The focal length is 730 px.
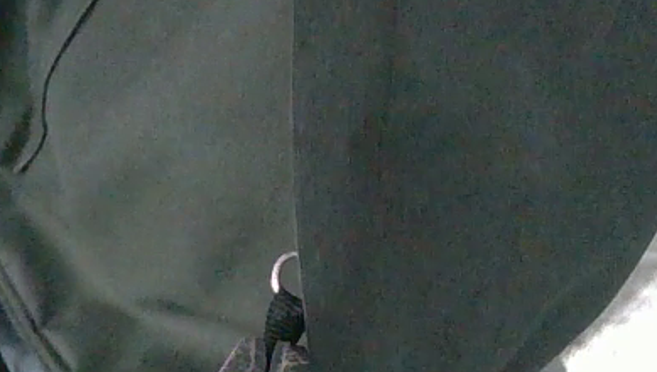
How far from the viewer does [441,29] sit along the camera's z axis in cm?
17.9

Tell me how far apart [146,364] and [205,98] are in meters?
0.118

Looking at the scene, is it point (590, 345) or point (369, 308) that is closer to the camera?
point (369, 308)

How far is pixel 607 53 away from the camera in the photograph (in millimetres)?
189

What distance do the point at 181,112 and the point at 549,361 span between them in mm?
153

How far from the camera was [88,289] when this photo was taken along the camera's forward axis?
12.49 inches

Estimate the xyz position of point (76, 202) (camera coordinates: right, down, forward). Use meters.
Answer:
(-0.108, 0.007, 0.313)

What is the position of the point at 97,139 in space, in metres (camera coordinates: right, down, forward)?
(-0.094, -0.018, 0.297)

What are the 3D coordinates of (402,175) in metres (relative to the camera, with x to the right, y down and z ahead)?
(0.017, -0.002, 0.174)

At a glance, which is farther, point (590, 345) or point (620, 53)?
point (590, 345)

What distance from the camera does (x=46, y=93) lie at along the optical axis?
1.026 ft

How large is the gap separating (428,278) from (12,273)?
228mm

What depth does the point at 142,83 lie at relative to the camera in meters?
0.279

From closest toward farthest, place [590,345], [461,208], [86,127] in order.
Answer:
[461,208] < [590,345] < [86,127]

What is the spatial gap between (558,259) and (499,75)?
5.1 cm

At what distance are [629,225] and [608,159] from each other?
0.019 m

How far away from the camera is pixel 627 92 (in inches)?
7.53

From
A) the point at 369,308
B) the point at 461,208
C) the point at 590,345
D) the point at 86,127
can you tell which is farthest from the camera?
the point at 86,127

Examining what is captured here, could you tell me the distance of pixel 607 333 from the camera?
0.707 ft

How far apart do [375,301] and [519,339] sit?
53mm

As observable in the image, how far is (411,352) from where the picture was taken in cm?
17.1

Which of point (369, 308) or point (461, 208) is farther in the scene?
point (461, 208)

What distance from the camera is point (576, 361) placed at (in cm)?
22.2
